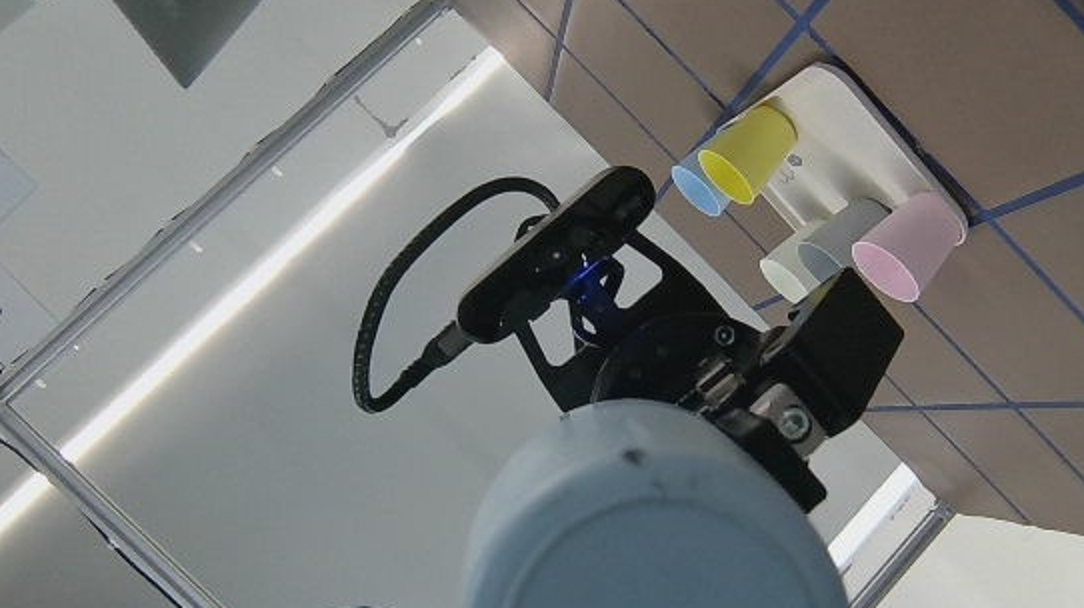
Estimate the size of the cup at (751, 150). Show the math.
True span ≈ 10.0 cm
Edges: (716, 186), (785, 116)
Span in the image = √((785 − 716)² + (186 − 116)²) = 98 px
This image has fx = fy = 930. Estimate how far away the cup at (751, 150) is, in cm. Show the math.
Depth = focal length × true span ÷ span in the image = 930 × 10.0 ÷ 98 = 94.9 cm
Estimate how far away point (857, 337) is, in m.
0.266
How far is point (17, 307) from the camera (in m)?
2.468
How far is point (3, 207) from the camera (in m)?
2.489
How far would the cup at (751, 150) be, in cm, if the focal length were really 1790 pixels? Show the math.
Depth = focal length × true span ÷ span in the image = 1790 × 10.0 ÷ 98 = 182.7 cm
